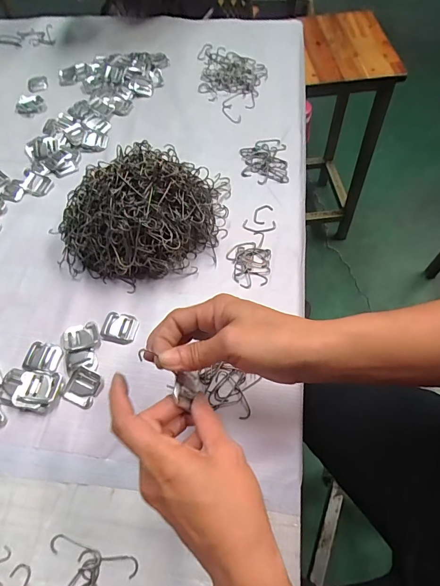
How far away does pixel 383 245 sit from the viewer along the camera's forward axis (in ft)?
4.54

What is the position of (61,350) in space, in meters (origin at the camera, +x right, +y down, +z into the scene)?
(-0.164, 0.060, 0.380)

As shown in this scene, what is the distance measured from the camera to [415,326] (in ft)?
0.85

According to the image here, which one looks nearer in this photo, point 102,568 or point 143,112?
point 102,568

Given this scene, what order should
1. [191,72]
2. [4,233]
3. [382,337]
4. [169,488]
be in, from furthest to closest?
[191,72], [4,233], [382,337], [169,488]

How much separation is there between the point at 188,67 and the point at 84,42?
0.21 metres

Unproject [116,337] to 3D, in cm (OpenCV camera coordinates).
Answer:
(-10.8, 4.7, 38.5)

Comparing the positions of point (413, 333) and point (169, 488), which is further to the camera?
point (413, 333)

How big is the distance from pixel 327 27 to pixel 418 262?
0.82 metres

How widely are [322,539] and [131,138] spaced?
3.012ft

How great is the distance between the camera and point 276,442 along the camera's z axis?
1.089ft

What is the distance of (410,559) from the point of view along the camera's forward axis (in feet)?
1.10

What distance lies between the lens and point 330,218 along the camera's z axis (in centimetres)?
133.5

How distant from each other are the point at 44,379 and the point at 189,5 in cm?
79.2

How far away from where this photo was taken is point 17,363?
1.239 ft

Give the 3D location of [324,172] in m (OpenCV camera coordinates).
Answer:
(0.423, -0.488, 1.488)

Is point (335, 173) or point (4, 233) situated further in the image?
point (335, 173)

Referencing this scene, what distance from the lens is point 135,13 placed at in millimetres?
826

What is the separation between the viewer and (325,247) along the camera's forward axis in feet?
4.64

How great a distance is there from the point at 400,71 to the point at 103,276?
35.37 inches

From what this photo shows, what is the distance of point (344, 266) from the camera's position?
1382 mm

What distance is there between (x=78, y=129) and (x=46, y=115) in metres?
0.09

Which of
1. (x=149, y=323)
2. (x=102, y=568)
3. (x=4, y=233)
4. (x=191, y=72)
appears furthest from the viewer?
(x=191, y=72)
